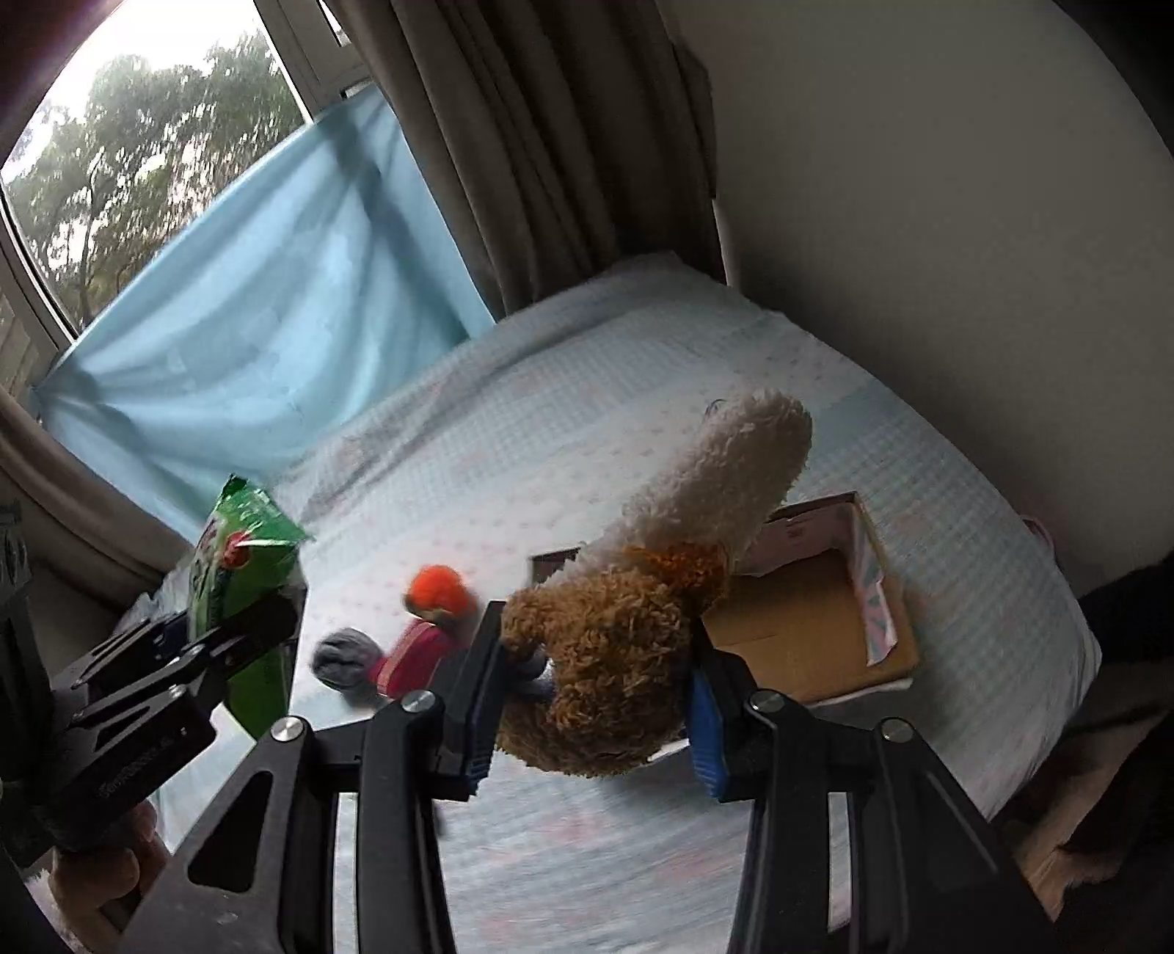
Would choosing the plush toy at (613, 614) be an error if the request was for whichever of the plush toy and the grey yarn ball is further left in the image?

Yes.

If the orange pompom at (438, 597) and the plush toy were lined up directly in front of the lens without changing how far each is from it, which would be at least partly hidden, the plush toy or the orange pompom?

The orange pompom.

If the two objects were actually the same size, which would look smaller in the image, the grey yarn ball or the plush toy?

The grey yarn ball.

If the arm picks up the grey yarn ball and sets it down on the plush toy, is its sideways motion in the image rightward?

Yes.

